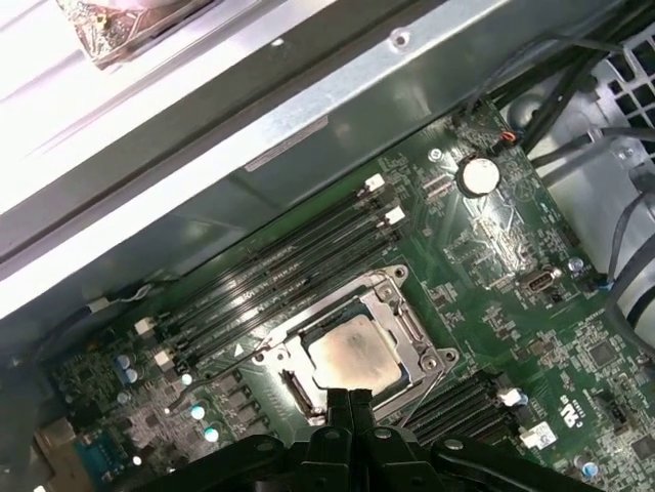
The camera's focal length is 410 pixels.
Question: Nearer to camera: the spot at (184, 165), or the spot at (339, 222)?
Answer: the spot at (184, 165)

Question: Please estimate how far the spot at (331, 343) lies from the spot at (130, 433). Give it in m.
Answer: 0.131 m

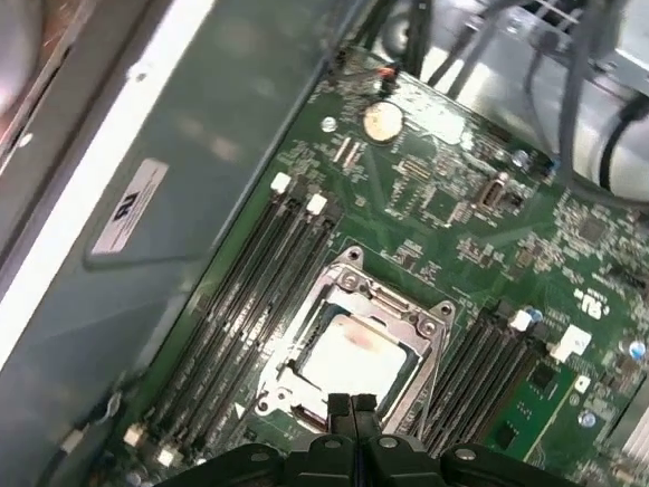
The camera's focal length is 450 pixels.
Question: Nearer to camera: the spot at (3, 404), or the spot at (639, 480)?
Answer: the spot at (3, 404)

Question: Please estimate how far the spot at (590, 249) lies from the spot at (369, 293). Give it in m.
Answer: 0.118 m

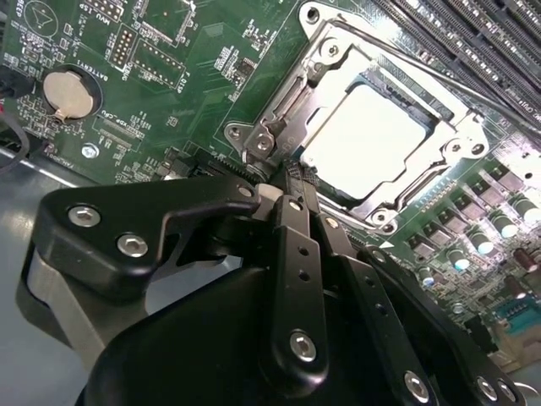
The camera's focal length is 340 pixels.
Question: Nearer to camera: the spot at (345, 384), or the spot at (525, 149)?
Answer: the spot at (345, 384)

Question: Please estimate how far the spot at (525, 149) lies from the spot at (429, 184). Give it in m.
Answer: 0.044 m

